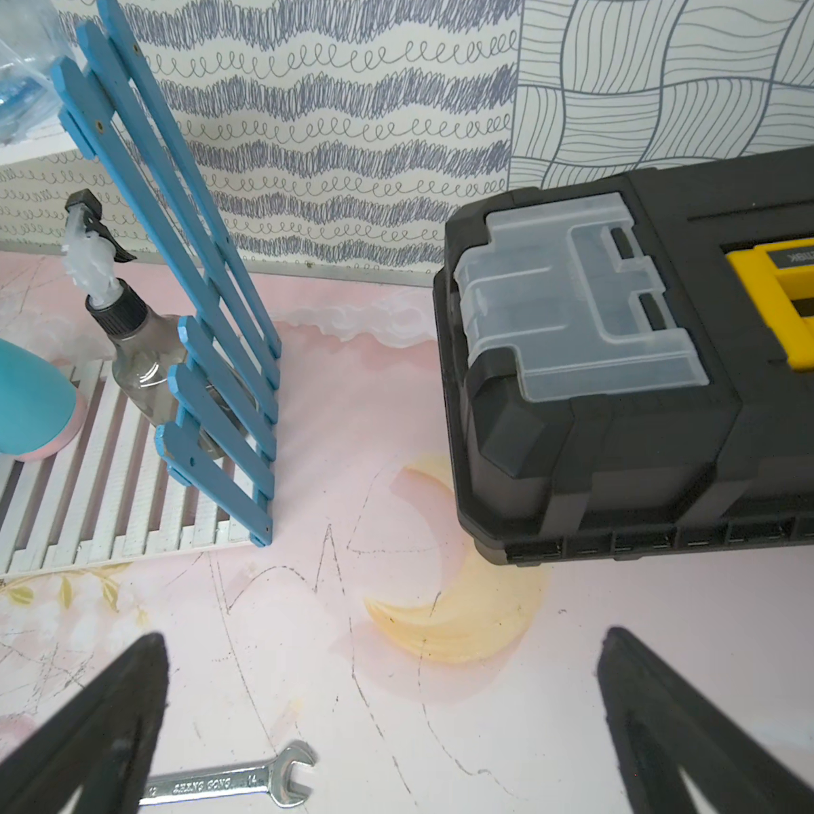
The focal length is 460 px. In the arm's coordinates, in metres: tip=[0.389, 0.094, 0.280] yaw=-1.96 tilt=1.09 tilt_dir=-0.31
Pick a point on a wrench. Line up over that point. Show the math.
Wrench: at (228, 781)
Where the gripper would land: (432, 720)
Offset right in the picture ≈ -0.138 m
Offset up in the picture ≈ -0.034 m
Picture right, in the arm's axes = (cos(yaw), sin(yaw)) = (cos(-1.96), sin(-1.96)) = (-0.379, -0.925)
Picture up, in the arm's axes = (-sin(yaw), cos(yaw)) = (0.925, -0.379)
Move = offset right × picture right + offset up × picture up = -0.138 × (-0.379, -0.925) + (-0.034) × (0.925, -0.379) = (0.021, 0.141) m
Target = tip + move = (0.389, 0.094) + (0.021, 0.141) = (0.410, 0.235) m
Length of the move = √(0.021² + 0.141²) = 0.143 m
Lined up already (within 0.02 m)? 0.143 ≥ 0.02, so no
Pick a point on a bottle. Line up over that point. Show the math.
Bottle: at (1, 391)
Where the gripper would land: (432, 720)
Offset right in the picture ≈ -0.348 m
Offset up in the picture ≈ 0.210 m
Picture right, in the arm's axes = (cos(yaw), sin(yaw)) = (cos(-1.96), sin(-1.96)) = (-0.379, -0.925)
Picture up, in the arm's axes = (-sin(yaw), cos(yaw)) = (0.925, -0.379)
Move = offset right × picture right + offset up × picture up = -0.348 × (-0.379, -0.925) + 0.210 × (0.925, -0.379) = (0.326, 0.242) m
Target = tip + move = (0.389, 0.094) + (0.326, 0.242) = (0.715, 0.336) m
Length of the move = √(0.326² + 0.242²) = 0.406 m
Lined up already (within 0.02 m)? 0.406 ≥ 0.02, so no
